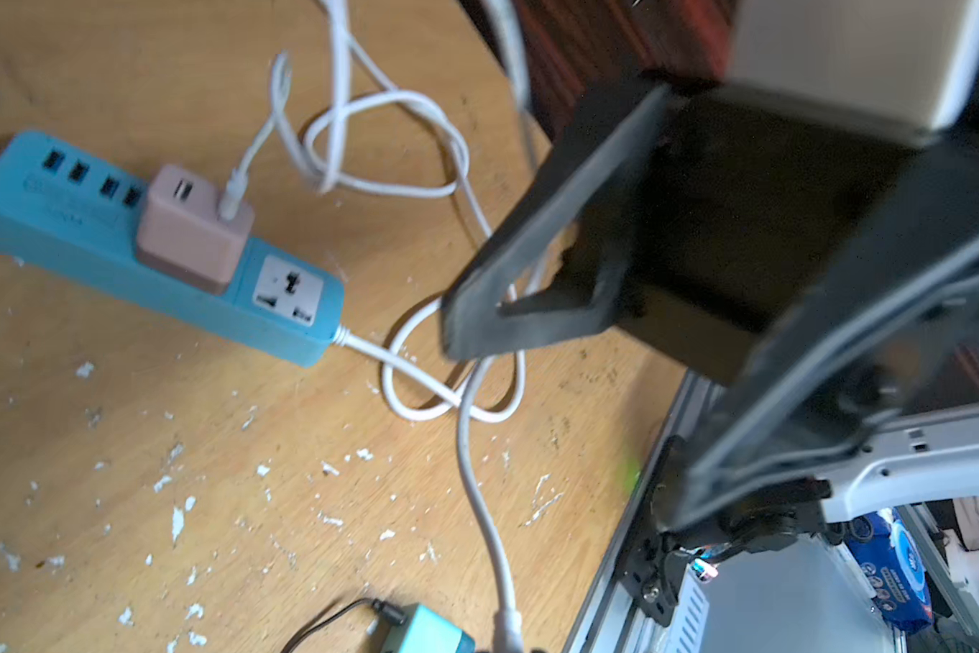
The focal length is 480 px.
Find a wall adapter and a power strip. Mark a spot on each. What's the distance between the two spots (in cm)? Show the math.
Wall adapter: pixel (191, 224), depth ≈ 21.4 cm
Power strip: pixel (91, 224), depth ≈ 22.7 cm
Gap in the image plane ≈ 5.6 cm
Depth gap = 22.7 - 21.4 = 1.3 cm
Total distance = sqrt(gap in the image plane^2 + depth gap^2) = sqrt(5.6^2 + 1.3^2) = 5.7 cm
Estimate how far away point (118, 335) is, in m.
0.246
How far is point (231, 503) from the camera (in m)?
0.253
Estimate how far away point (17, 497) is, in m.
0.203
